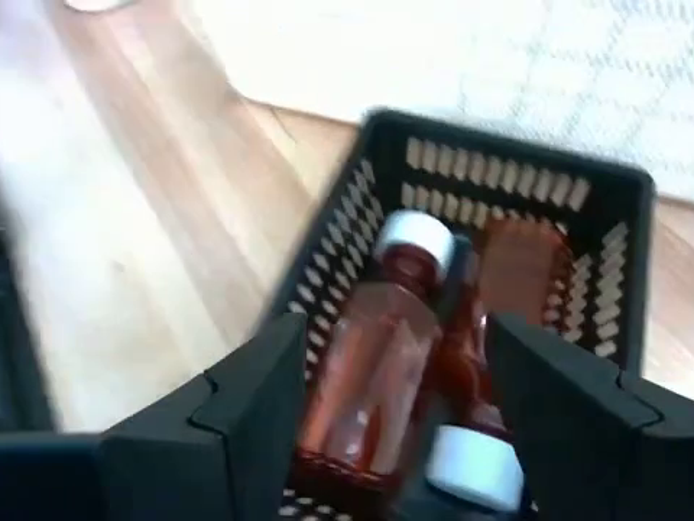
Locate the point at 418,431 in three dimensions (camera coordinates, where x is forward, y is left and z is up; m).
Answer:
(0.170, -0.026, -0.062)

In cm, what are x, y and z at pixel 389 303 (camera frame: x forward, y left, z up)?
(17.5, -1.6, -1.6)

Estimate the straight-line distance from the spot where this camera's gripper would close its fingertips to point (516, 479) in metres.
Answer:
0.07

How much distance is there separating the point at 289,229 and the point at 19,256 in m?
0.13

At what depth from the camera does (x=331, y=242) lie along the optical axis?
179 millimetres

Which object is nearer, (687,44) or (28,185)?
(687,44)

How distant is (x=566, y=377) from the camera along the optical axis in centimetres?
7.7

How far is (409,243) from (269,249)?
0.244 feet

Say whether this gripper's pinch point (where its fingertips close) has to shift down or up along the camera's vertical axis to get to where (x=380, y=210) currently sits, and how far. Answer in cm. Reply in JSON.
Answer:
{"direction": "up", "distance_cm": 4.1}

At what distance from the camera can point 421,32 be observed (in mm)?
182

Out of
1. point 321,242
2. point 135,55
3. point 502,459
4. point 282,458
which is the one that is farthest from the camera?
point 135,55

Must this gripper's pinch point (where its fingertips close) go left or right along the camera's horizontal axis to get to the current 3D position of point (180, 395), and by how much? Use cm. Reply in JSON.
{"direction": "left", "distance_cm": 3.8}

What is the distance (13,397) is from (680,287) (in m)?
0.29

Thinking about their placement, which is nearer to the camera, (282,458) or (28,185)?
(282,458)

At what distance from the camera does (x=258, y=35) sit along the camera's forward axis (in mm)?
219

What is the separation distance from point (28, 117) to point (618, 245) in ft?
1.07

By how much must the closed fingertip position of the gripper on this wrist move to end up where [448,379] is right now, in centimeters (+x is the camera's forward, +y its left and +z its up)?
(6.4, -2.4, -2.6)

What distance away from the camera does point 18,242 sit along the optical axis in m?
0.24

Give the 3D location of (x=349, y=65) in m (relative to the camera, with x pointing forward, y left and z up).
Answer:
(0.212, -0.001, 0.087)

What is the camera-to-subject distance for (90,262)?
23.2 cm

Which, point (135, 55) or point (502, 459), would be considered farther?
point (135, 55)

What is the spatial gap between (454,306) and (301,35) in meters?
0.13

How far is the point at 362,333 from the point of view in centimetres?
17.0

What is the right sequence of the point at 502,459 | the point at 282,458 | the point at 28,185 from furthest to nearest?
1. the point at 28,185
2. the point at 502,459
3. the point at 282,458

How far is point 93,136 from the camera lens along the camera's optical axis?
0.907 feet

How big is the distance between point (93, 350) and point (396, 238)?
14.0cm

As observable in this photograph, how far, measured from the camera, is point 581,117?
0.19 meters
